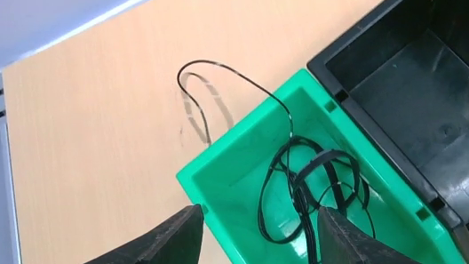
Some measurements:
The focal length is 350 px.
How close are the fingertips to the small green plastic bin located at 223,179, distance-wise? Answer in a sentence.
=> The gap is 0.142 m.
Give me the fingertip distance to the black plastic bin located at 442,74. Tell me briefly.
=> About 0.220 m.
